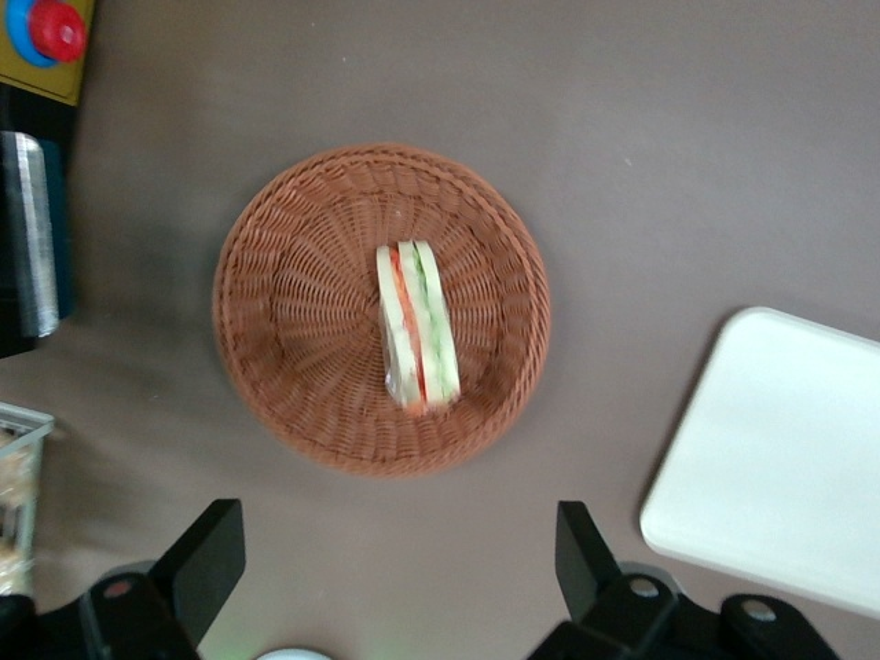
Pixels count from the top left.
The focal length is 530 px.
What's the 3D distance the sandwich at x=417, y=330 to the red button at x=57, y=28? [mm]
347
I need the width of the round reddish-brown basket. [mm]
294
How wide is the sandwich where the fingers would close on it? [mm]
55
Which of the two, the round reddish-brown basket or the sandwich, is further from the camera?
round reddish-brown basket
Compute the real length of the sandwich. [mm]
149
